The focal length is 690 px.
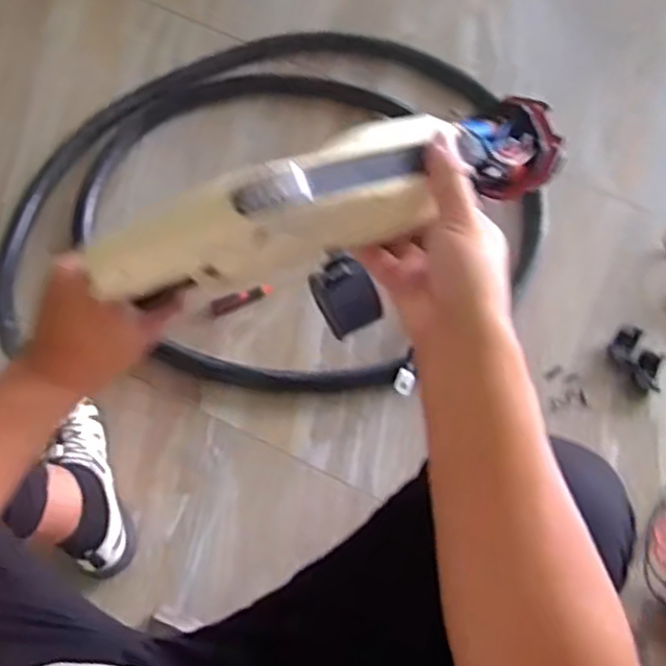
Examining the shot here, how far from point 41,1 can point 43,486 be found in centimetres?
94.5

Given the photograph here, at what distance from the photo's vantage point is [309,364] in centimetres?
104.0

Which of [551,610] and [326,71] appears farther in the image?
[326,71]

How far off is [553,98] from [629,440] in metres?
0.671

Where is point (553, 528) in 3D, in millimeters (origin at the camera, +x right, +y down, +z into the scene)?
(120, 106, 379)

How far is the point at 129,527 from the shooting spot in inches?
36.97

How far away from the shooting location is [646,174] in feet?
4.001

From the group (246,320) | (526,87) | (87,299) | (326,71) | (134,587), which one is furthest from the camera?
(526,87)

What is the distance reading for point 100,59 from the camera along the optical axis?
1.207 m

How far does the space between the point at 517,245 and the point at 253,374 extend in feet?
1.493

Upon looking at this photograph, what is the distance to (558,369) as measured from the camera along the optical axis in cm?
103.7

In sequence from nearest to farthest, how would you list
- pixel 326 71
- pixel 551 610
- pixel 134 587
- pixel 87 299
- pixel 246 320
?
1. pixel 551 610
2. pixel 87 299
3. pixel 134 587
4. pixel 246 320
5. pixel 326 71

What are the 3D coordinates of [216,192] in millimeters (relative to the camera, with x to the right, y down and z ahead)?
(-64, -77, 377)

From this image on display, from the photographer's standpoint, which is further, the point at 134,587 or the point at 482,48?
the point at 482,48

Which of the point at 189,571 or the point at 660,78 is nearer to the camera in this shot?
the point at 189,571

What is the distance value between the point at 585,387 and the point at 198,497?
589 millimetres

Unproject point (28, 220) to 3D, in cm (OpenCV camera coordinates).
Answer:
(-48.2, -17.8, 108.7)

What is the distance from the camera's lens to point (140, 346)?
0.493 metres

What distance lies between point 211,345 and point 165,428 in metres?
0.142

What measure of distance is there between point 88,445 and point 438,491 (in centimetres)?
63.6

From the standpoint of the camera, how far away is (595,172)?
1.235 metres

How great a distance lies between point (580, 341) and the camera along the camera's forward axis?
105.6 cm

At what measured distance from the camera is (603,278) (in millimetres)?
1128
